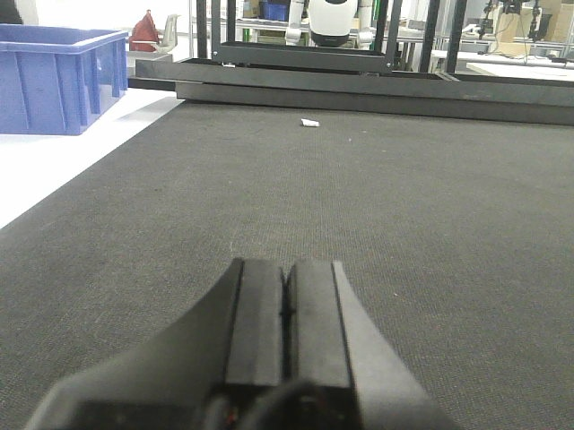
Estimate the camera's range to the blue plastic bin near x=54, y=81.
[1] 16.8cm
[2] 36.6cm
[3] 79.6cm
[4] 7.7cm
3

